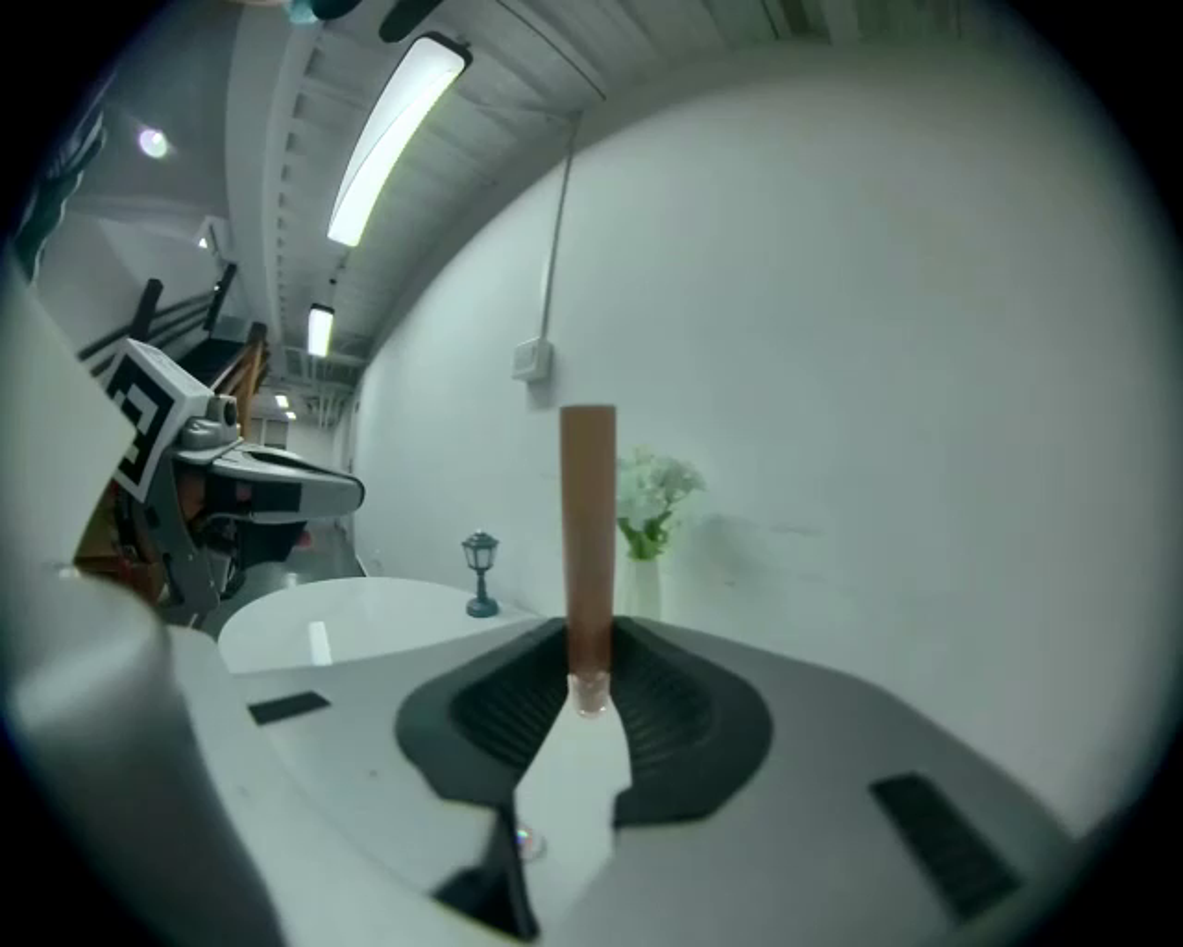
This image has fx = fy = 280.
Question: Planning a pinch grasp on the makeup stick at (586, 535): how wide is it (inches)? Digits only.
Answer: 0.7

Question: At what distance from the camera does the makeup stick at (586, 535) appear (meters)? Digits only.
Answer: 0.087

